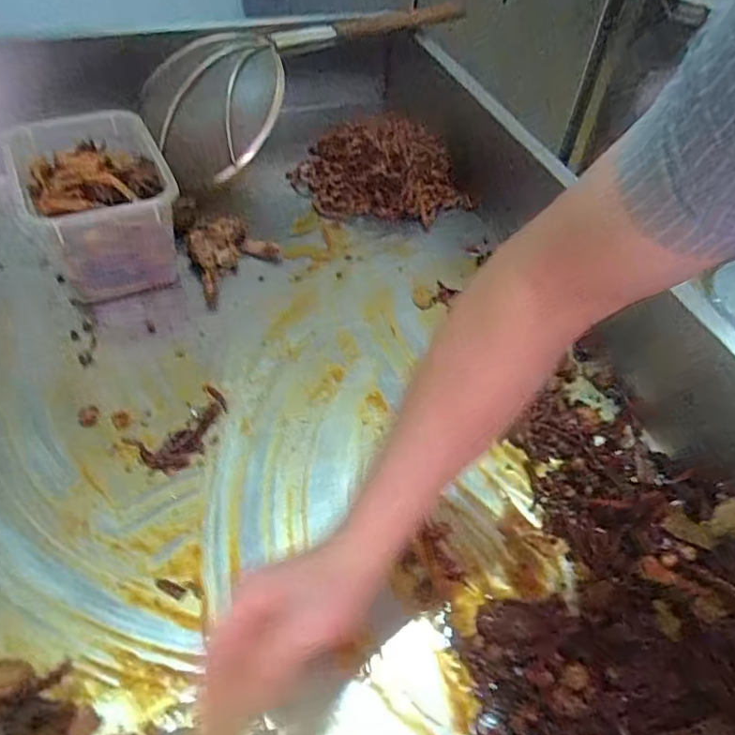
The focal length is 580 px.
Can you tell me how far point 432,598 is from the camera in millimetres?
487

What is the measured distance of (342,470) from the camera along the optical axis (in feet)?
1.82

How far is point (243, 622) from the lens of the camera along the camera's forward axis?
13.07 inches

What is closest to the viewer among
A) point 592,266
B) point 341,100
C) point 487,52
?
point 592,266

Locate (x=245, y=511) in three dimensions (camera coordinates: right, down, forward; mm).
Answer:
(-112, 131, 529)

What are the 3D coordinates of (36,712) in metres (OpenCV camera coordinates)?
(-0.230, 0.239, 0.400)

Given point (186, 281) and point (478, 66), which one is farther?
point (478, 66)

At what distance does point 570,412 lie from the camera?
0.61m

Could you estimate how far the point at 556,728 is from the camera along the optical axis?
0.41 meters

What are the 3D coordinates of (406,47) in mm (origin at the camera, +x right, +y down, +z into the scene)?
(58, -480, 883)

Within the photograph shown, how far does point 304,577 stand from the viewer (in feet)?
1.14

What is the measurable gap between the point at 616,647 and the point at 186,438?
406 mm

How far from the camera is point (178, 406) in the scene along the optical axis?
583 millimetres

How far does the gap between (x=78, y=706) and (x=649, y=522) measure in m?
0.48

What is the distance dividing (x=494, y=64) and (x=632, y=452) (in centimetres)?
112.5

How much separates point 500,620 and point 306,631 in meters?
0.21

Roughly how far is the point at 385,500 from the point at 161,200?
408mm

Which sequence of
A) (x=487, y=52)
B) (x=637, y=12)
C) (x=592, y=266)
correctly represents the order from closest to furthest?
(x=592, y=266)
(x=637, y=12)
(x=487, y=52)

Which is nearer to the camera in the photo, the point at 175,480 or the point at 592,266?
the point at 592,266

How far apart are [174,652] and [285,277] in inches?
17.15

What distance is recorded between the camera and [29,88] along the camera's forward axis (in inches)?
31.11

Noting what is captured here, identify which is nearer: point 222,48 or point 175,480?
point 175,480

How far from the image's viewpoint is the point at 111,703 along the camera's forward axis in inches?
16.48
